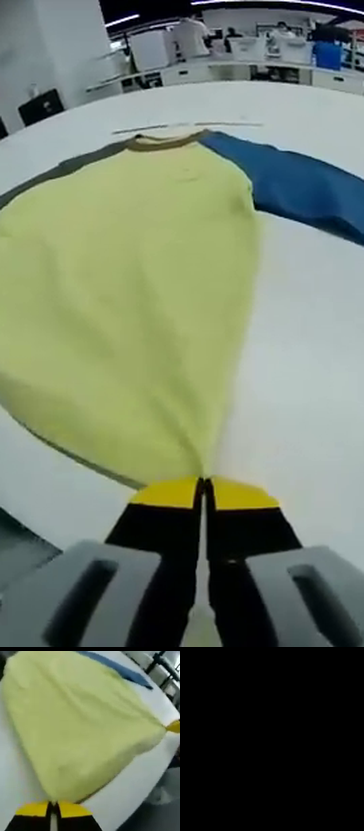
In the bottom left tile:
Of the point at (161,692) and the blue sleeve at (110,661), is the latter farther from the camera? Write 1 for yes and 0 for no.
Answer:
0
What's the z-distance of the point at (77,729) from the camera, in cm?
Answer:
Approx. 18.2 centimetres.
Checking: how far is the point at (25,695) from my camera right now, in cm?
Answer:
Approx. 17.4 centimetres.
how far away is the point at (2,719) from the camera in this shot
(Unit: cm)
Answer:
Approx. 15.1 centimetres.
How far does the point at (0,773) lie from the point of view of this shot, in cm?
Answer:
Approx. 11.9 centimetres.
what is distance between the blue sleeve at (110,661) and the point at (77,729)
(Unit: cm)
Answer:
Approx. 42.2 centimetres.
